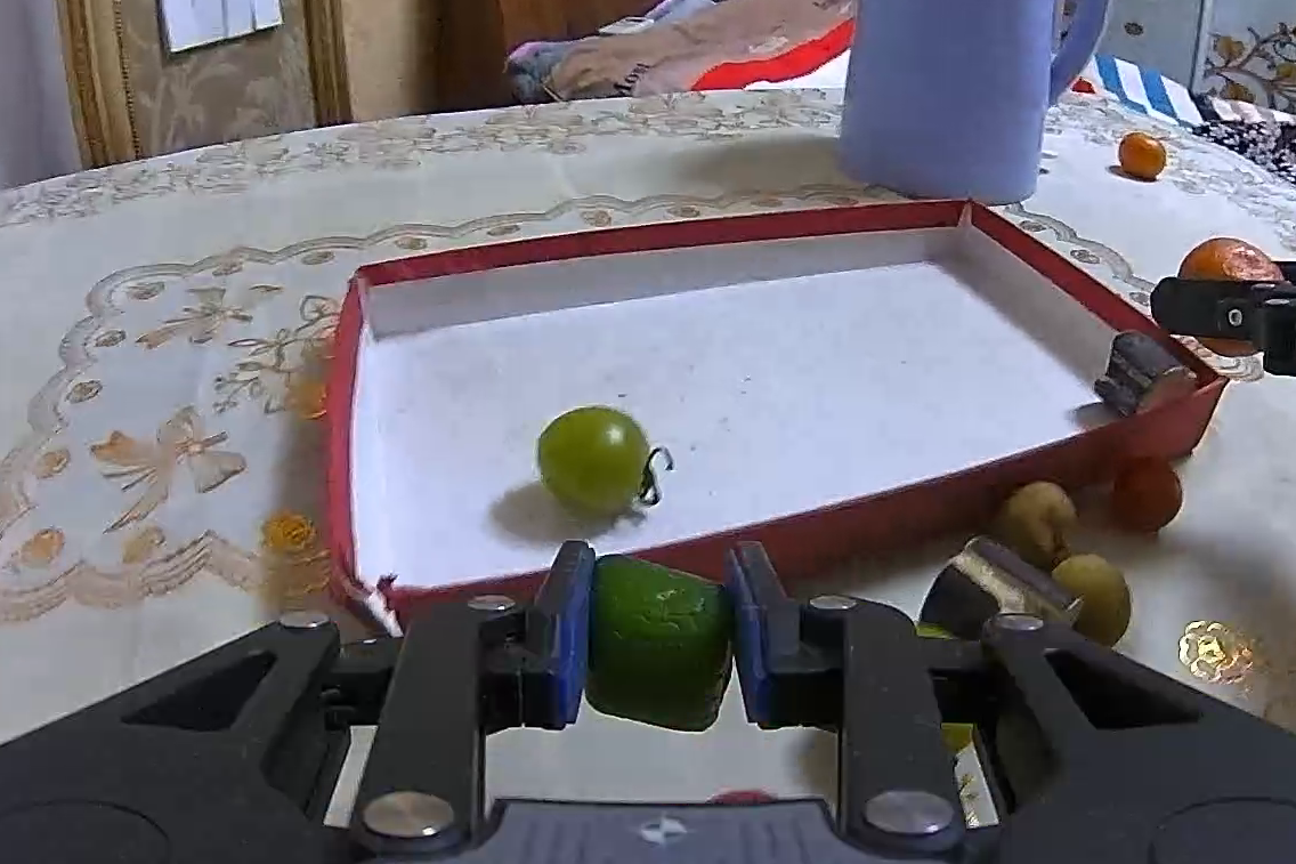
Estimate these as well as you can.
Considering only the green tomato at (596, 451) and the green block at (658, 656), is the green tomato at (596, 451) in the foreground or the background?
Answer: The background
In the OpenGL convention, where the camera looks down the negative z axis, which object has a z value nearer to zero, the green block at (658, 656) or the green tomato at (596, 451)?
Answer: The green block
